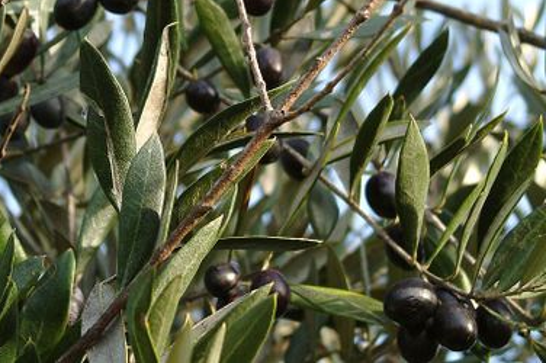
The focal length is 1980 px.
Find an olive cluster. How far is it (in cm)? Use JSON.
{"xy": [442, 320], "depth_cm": 64.0}
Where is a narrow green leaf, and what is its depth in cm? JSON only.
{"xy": [111, 122], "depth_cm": 58.5}
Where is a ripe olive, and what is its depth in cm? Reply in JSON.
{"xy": [453, 323], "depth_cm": 63.6}
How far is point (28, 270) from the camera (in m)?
0.584
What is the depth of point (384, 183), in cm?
71.0
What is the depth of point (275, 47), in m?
0.766
